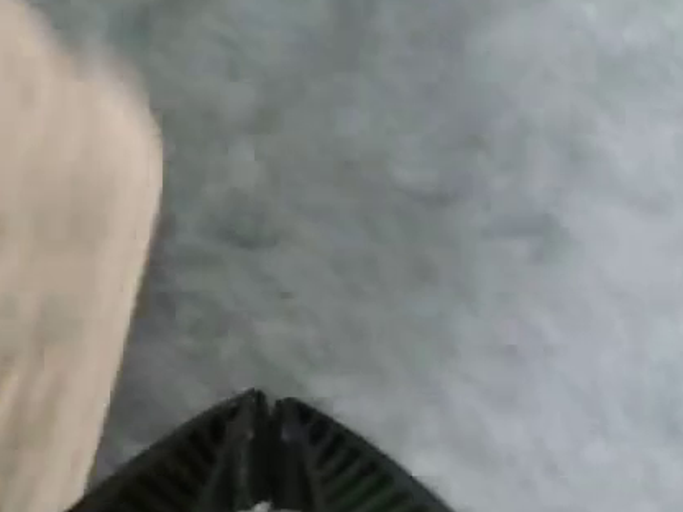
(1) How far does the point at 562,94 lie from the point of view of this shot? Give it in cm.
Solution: About 17.5 centimetres.
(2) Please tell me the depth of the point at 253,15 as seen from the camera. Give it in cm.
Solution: About 15.5 centimetres.
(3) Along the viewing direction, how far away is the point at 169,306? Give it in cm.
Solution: About 15.3 centimetres.
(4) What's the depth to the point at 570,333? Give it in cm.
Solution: About 17.9 centimetres.
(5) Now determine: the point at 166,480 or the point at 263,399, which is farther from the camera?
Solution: The point at 263,399.
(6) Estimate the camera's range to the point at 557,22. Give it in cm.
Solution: About 17.4 centimetres.
